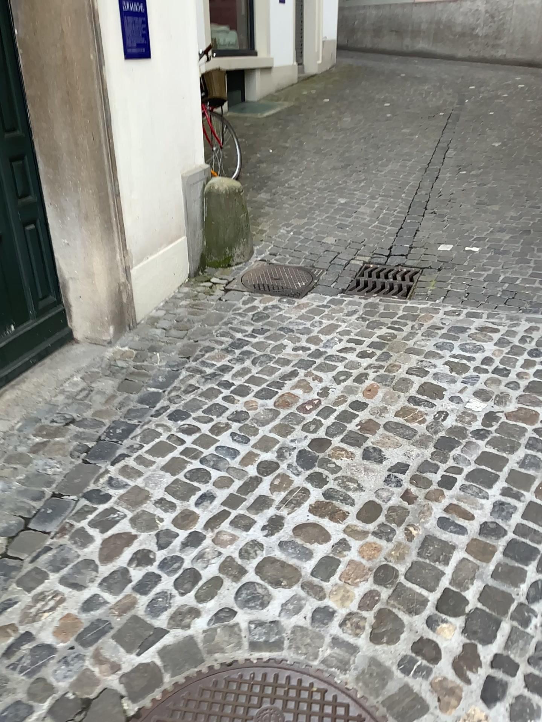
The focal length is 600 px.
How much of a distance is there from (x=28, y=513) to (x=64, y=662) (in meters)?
0.65

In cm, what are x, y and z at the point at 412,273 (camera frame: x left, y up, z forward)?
(-92, 52, 388)

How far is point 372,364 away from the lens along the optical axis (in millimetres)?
2883

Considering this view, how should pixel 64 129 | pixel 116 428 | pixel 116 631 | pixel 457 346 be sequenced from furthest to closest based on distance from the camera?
pixel 457 346 → pixel 64 129 → pixel 116 428 → pixel 116 631

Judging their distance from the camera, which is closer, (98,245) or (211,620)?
(211,620)

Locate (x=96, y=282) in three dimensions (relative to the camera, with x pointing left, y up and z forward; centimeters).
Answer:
(89, 37, 307)

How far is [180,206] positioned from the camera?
3.67 m

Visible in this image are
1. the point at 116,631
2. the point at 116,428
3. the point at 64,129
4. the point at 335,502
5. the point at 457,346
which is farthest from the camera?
the point at 457,346

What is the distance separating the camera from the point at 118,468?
2.28 meters

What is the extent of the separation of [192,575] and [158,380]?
1222 mm

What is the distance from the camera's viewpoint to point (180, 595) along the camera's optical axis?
1.74m

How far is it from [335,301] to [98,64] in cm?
178

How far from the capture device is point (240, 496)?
82.7 inches

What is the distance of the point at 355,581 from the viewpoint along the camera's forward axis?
175 cm

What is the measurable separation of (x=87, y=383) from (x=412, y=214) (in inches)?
121

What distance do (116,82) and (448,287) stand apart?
2.19 m

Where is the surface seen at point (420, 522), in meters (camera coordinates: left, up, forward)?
(-0.49, -0.55, 1.95)

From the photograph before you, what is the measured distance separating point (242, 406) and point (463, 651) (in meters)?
1.35

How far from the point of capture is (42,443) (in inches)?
95.4

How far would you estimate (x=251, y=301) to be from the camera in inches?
143

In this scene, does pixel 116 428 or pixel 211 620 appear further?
pixel 116 428

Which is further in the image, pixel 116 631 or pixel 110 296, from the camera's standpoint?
pixel 110 296

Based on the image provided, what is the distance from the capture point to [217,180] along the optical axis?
410 centimetres
